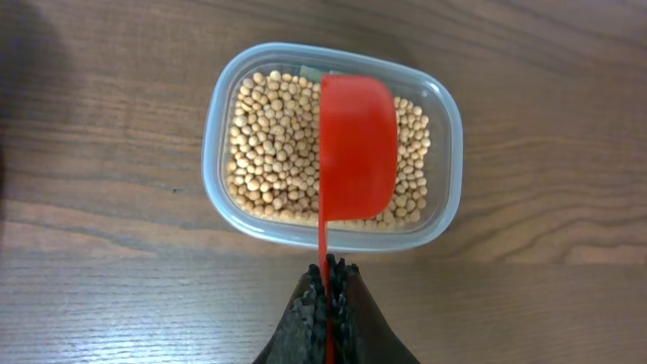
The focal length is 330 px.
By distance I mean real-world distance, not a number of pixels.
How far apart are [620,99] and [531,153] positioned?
143 mm

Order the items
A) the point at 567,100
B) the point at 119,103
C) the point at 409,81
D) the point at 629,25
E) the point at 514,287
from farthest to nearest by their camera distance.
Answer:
1. the point at 629,25
2. the point at 567,100
3. the point at 514,287
4. the point at 119,103
5. the point at 409,81

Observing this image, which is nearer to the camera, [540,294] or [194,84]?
[194,84]

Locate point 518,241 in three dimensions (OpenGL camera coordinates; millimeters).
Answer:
(187, -58, -308)

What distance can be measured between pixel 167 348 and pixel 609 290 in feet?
1.351

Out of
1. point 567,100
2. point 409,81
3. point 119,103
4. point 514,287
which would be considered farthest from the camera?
point 567,100

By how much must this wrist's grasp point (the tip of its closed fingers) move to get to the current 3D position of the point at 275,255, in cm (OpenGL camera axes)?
(-3.4, -2.3, -15.8)

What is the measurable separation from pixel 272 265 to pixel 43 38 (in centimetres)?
23.0

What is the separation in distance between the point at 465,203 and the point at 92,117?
309 millimetres

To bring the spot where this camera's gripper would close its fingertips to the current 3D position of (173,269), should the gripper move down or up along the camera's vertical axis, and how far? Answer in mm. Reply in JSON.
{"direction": "down", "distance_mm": 29}

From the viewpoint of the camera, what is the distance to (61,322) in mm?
215

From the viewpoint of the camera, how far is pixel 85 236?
0.223 metres

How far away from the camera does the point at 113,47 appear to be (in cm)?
24.0

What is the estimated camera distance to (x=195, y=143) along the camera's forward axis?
0.247 m

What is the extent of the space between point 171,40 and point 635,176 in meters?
0.481

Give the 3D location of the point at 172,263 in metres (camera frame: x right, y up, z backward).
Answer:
(-0.106, -0.060, -0.235)

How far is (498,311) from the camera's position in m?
0.294

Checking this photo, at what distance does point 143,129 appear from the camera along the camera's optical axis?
0.239 metres

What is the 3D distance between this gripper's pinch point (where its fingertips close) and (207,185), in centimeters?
10.7

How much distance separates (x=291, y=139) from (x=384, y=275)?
141 millimetres

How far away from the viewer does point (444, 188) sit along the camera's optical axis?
0.218 metres

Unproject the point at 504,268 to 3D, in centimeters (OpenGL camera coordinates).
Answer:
(17.0, -8.2, -30.1)

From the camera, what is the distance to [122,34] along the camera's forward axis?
0.794 feet

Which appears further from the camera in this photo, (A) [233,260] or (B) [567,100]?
(B) [567,100]

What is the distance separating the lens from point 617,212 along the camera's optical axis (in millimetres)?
343

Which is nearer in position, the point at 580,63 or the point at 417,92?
the point at 417,92

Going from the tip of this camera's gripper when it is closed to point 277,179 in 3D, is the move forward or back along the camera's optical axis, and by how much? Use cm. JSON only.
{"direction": "forward", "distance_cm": 11.3}
